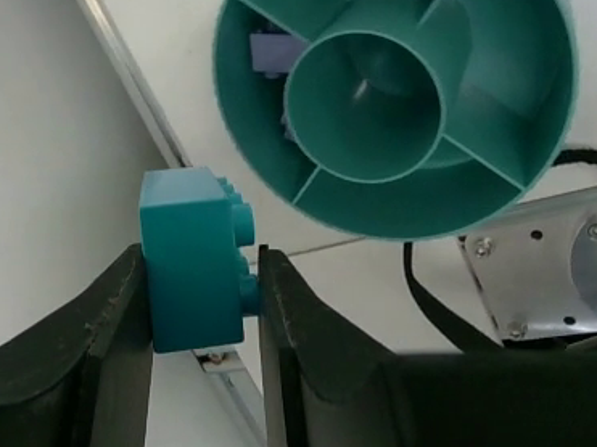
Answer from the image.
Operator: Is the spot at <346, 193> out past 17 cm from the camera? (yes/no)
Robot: Yes.
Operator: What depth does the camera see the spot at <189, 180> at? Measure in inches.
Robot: About 5.8 in.
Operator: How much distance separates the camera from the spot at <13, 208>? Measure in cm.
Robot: About 41.3 cm.
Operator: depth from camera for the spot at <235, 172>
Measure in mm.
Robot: About 416 mm.
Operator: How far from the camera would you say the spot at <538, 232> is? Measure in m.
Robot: About 0.356 m.
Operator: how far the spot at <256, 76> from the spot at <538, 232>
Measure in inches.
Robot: About 6.9 in.
